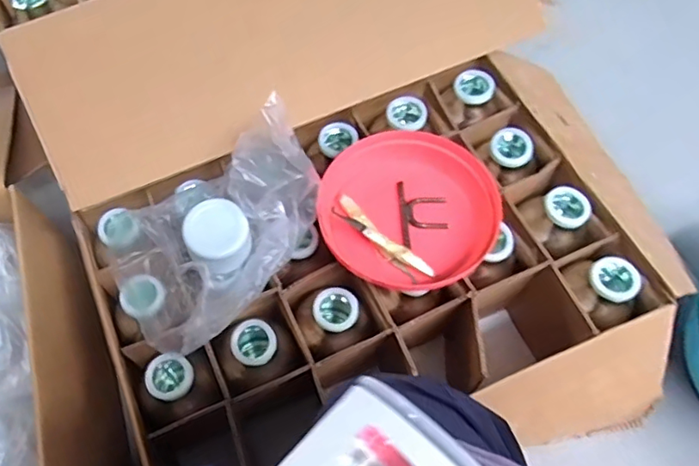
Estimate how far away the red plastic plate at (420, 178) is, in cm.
75.5
